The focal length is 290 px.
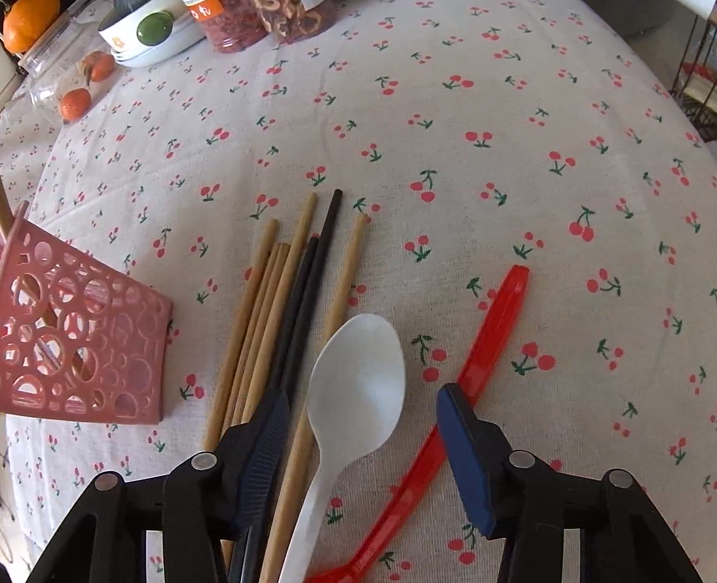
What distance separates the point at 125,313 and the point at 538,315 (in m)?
0.178

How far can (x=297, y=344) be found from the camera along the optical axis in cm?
14.1

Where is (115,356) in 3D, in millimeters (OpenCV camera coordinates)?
(-108, 28, 125)

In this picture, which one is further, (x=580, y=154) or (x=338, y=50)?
(x=338, y=50)

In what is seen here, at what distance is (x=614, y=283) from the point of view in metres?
0.119

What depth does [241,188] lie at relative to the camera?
0.581ft

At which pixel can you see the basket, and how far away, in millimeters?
[72, 345], 102 millimeters

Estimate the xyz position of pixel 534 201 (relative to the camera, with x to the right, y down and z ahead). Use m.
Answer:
(0.079, -0.041, 0.139)

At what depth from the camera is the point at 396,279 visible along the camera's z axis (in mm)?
143

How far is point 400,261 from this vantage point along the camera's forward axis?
0.475 feet

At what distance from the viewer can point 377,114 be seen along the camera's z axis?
0.565 ft

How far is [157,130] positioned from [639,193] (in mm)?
319

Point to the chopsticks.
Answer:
(287, 303)

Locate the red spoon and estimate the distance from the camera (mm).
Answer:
(483, 341), 125 mm

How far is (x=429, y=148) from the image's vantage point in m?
0.159

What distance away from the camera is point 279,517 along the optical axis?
0.391 feet

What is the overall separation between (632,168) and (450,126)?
101mm

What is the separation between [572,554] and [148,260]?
0.260 meters

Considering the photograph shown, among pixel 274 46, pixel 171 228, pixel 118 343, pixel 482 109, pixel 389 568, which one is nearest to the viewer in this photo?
pixel 389 568

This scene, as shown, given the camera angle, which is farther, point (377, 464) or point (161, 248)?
point (161, 248)

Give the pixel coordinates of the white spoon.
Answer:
(356, 387)
